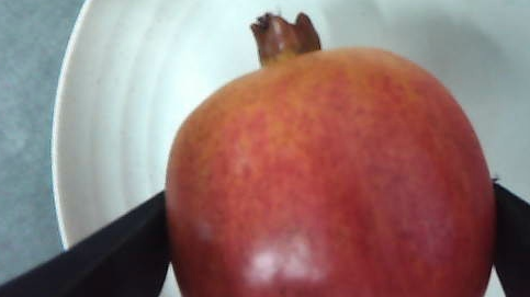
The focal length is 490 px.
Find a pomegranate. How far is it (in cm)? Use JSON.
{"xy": [329, 201], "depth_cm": 8.6}
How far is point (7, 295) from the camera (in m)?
0.08
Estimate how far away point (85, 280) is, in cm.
7.8
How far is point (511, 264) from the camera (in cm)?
9.6
